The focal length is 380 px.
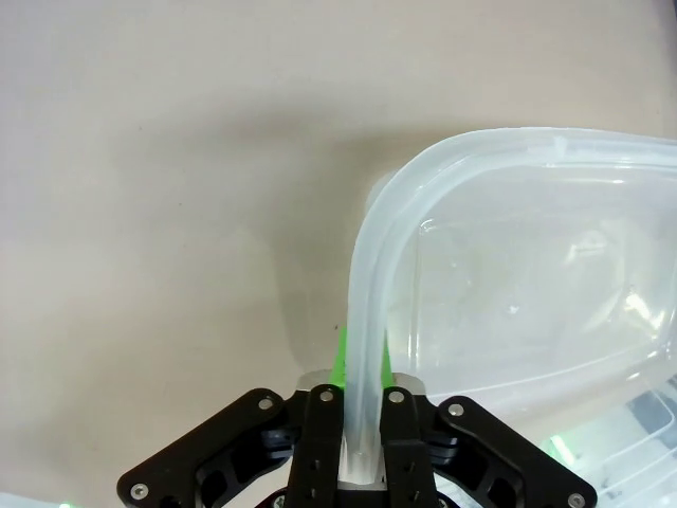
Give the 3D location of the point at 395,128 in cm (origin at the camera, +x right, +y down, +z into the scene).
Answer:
(2.6, -6.1, 17.0)

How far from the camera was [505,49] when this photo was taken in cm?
16.3

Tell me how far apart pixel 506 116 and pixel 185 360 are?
213 mm

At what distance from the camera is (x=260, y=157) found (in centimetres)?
16.5

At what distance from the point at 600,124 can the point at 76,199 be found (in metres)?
0.292

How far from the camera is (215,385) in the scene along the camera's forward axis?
7.92 inches

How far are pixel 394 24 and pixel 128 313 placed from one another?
0.635 ft

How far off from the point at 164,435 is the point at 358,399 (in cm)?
16.8

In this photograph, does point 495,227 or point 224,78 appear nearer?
point 224,78

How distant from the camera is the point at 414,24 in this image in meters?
0.153

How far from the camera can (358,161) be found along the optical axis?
17.2 centimetres

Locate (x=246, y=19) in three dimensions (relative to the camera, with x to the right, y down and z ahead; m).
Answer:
(-0.040, -0.105, 0.142)

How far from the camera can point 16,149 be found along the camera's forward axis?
139 mm

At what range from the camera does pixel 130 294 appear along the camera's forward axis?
0.577ft

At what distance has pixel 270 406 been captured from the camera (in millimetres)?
102

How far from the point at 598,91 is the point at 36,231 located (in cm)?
32.5

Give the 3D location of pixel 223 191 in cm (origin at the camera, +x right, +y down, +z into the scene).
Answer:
(-5.2, -3.1, 16.7)

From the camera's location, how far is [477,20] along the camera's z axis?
15.6cm

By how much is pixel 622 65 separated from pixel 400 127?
0.539 feet

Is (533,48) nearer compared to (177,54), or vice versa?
(177,54)
